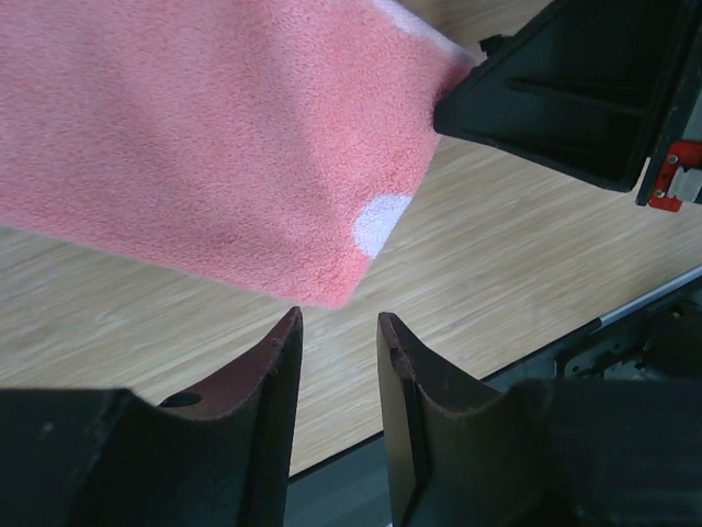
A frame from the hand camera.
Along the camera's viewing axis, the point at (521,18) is 7.6 inches out.
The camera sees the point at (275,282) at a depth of 7.5 inches.
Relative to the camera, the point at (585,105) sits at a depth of 5.4 inches.
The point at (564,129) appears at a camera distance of 5.7 inches.
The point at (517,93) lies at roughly 5.9 inches from the camera.
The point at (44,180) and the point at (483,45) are 6.8 inches apart.
